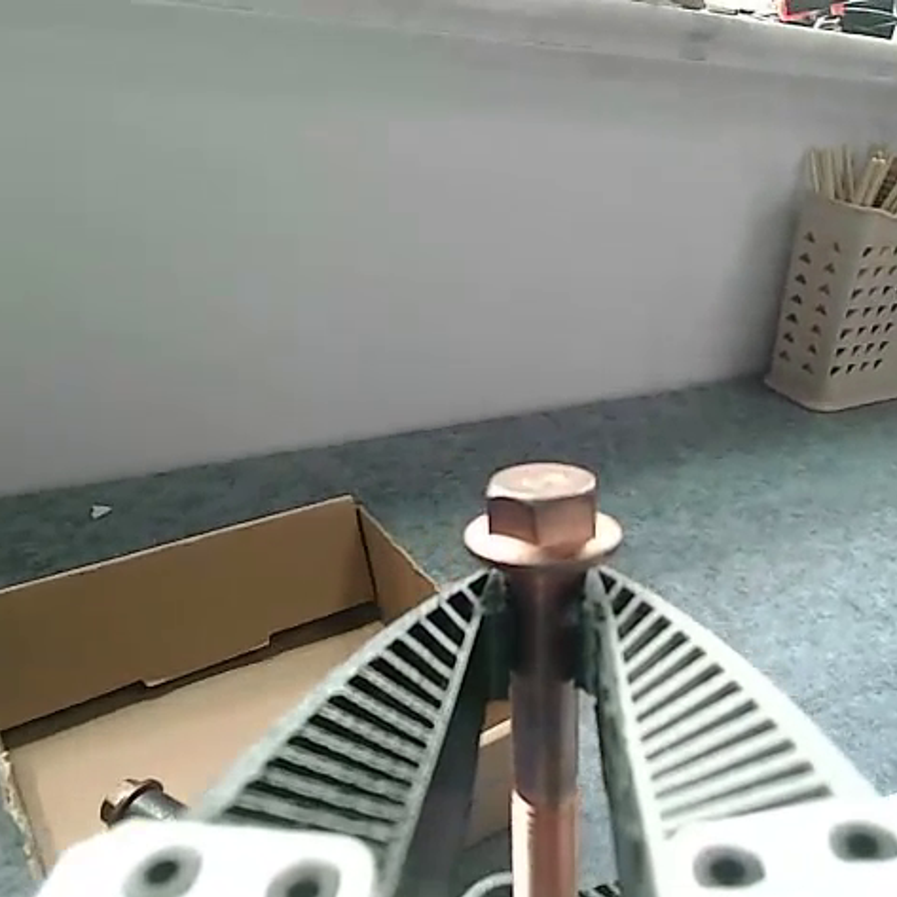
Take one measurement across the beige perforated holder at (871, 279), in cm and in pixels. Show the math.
Physical size ~ 15.5 cm
Edge pixels: (849, 407), (891, 214)
Size in pixels = sqrt((891 - 849)**2 + (407 - 214)**2) = 198 px
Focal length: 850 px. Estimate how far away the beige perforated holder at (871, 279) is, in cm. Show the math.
Distance = focal length * physical size / size in pixels = 850 * 15.5 / 198 = 66.5 cm
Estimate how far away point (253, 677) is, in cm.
35.4
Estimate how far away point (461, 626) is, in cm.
11.0
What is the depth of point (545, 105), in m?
0.52
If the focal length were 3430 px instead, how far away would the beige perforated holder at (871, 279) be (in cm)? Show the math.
Distance = focal length * physical size / size in pixels = 3430 * 15.5 / 198 = 268.5 cm
